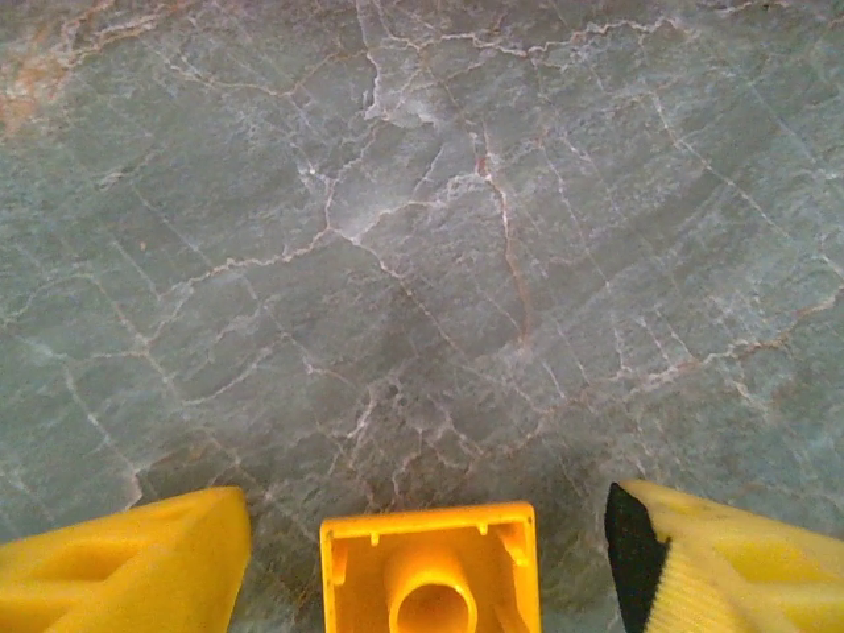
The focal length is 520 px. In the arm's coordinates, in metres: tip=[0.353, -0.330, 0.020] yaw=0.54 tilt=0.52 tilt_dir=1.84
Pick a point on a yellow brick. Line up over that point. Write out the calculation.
Yellow brick: at (429, 586)
Where the gripper would land: (422, 509)
Offset right in the image ≈ 0.000 m
Offset up in the image ≈ -0.008 m
Image right, in the arm's axes = (cos(yaw), sin(yaw)) = (cos(0.54), sin(0.54)) = (0.858, 0.514)
Image up, in the arm's axes = (-sin(yaw), cos(yaw)) = (-0.514, 0.858)
Move = offset right * image right + offset up * image up = 0.000 * (0.858, 0.514) + (-0.008) * (-0.514, 0.858) = (0.004, -0.007) m
Goal = tip + move = (0.353, -0.330) + (0.004, -0.007) = (0.357, -0.337) m
Length of the move = sqrt(0.004^2 + (-0.007)^2) = 0.008 m
Lined up before the move (within 0.02 m)? 0.008 < 0.02, so yes
